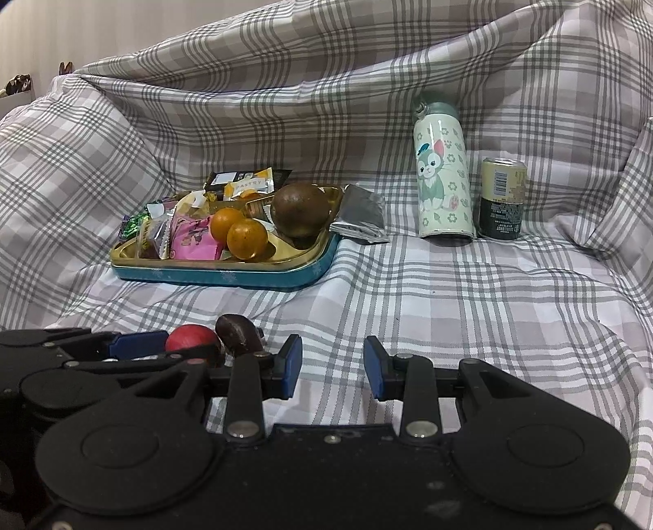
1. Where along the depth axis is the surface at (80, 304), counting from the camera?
~28.8 cm
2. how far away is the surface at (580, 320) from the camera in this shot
~20.0 cm
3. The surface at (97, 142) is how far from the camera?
~35.2 cm
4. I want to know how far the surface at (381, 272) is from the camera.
~28.7 cm
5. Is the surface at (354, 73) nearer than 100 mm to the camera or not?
no
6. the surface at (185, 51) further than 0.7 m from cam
no
